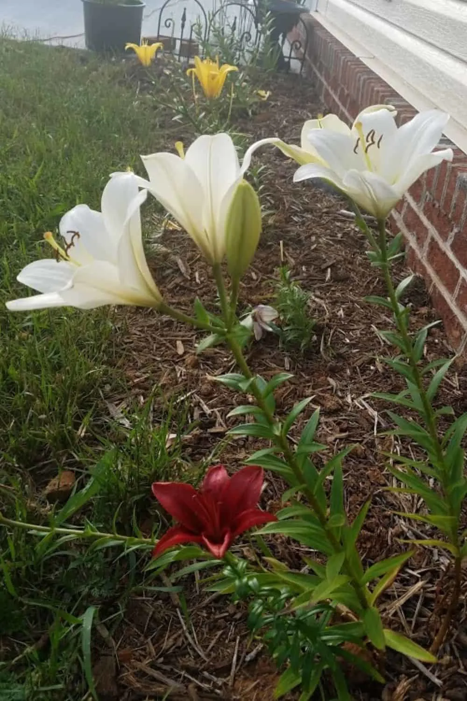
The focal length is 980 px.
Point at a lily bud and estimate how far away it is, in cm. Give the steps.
Location: (242, 229)
Opposite edges: (237, 280), (246, 182)
Size in the image = sqrt((246 - 237)**2 + (280 - 182)**2) = 98 px
Physical size ~ 9.6 cm
Depth = focal length * physical size / size in the image = 980 * 9.6 / 98 = 96.0 cm
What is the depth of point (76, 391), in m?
1.684
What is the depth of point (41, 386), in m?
1.664
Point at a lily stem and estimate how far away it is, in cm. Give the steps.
Location: (427, 417)
Opposite edges: (381, 221), (437, 648)
Size in the image = sqrt((437 - 381)**2 + (648 - 221)**2) = 431 px
Physical size ~ 51.6 cm
Depth = focal length * physical size / size in the image = 980 * 51.6 / 431 = 117.3 cm
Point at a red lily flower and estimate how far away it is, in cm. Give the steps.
Location: (212, 508)
Opposite edges: (156, 545), (259, 493)
Size in the image = sqrt((259 - 156)**2 + (545 - 493)**2) = 115 px
Physical size ~ 12.4 cm
Depth = focal length * physical size / size in the image = 980 * 12.4 / 115 = 105.7 cm
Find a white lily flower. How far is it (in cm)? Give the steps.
Location: (377, 157)
Opposite edges: (294, 181), (440, 137)
Size in the image = sqrt((440 - 294)**2 + (181 - 137)**2) = 152 px
Physical size ~ 16.4 cm
Depth = focal length * physical size / size in the image = 980 * 16.4 / 152 = 105.7 cm
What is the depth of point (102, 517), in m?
1.435
